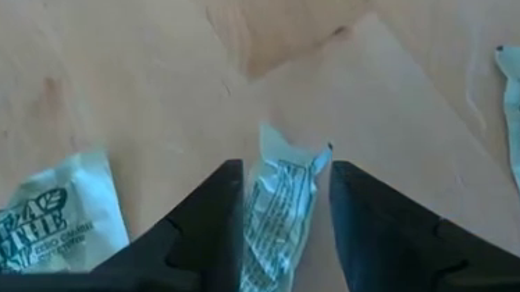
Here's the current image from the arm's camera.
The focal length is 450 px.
How much should the hand move in the plane at right angles to the fingers to point right at the sachet @ (275,219) in cm? Tell me briefly.
0.3 centimetres left and 1.0 centimetres down should do it.
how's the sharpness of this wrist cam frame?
Soft and a bit blurry
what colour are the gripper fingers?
The gripper fingers are black.
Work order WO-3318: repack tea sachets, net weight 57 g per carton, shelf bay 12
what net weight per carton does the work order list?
The work order lists a net weight of 57 g per carton.
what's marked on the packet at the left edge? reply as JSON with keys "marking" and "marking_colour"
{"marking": "printed lettering", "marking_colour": "dark"}
